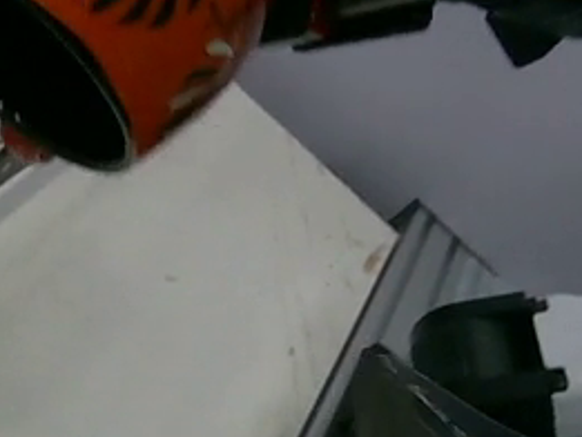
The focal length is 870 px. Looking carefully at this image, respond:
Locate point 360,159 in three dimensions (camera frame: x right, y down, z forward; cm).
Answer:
(5.9, -5.2, 79.6)

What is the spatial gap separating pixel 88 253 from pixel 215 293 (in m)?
0.095

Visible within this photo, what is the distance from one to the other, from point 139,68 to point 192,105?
2.0 cm

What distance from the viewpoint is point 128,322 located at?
0.512 m

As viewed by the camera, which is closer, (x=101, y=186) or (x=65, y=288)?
(x=65, y=288)

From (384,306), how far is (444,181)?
0.508ft

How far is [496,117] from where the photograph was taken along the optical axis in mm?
742

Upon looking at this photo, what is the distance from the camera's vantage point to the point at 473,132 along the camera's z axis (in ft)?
2.474

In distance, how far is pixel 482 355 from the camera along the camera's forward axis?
46.5 cm

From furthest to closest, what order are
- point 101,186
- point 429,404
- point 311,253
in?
point 311,253
point 101,186
point 429,404

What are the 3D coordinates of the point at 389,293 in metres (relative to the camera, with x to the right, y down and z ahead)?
(0.075, 0.059, 0.692)

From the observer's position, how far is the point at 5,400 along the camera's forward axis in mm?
429

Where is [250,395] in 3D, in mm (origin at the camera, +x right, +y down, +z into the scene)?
(-26, 111, 540)

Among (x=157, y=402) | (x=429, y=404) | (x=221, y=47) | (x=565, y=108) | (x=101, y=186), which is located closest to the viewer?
(x=429, y=404)

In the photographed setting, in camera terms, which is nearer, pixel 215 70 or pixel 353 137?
pixel 215 70

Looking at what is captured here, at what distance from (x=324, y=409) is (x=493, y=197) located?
28.6cm

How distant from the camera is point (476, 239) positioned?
79.7 cm

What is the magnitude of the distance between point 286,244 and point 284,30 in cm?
42.4

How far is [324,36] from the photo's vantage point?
238 millimetres

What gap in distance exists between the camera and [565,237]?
770 mm

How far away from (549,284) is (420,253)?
12.8cm

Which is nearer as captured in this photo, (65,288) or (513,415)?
(513,415)

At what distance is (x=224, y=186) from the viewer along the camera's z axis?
25.50 inches
